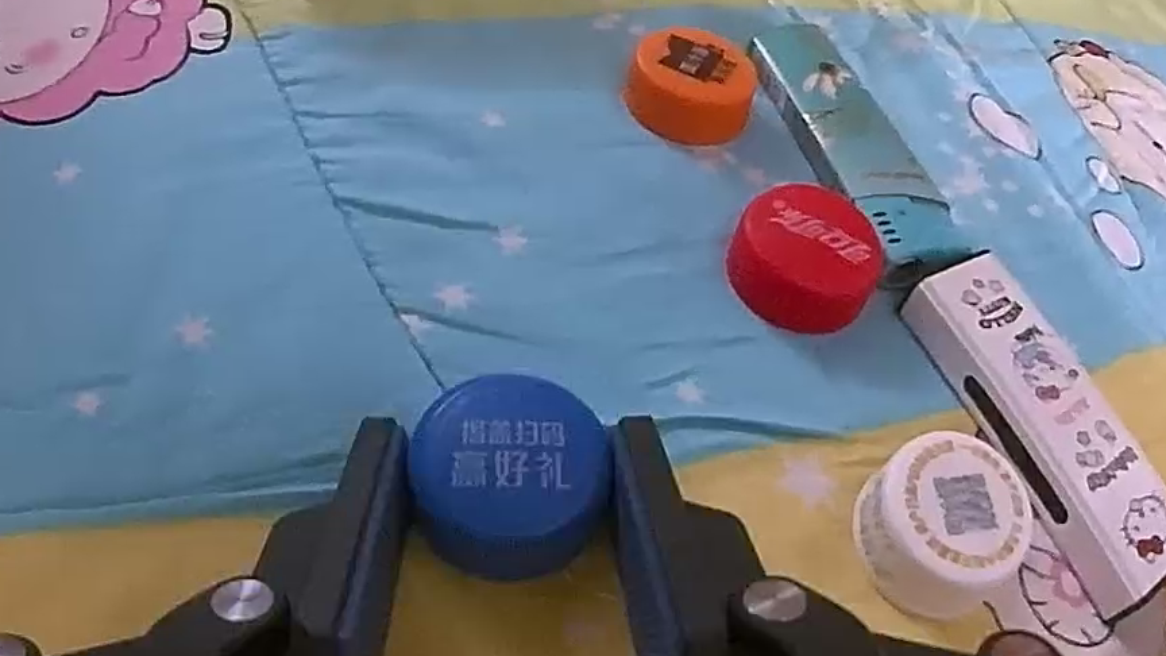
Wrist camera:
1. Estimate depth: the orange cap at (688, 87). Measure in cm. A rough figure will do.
Estimated at 18 centimeters.
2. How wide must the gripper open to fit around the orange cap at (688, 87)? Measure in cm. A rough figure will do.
It's about 3 centimeters across.
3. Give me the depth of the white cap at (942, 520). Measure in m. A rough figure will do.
That's 0.11 meters.
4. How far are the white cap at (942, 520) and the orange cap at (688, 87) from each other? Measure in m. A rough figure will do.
That's roughly 0.11 meters.
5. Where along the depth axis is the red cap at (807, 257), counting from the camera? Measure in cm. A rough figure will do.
About 15 centimeters from the camera.
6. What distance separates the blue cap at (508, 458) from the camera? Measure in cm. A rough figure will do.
Somewhere near 11 centimeters.
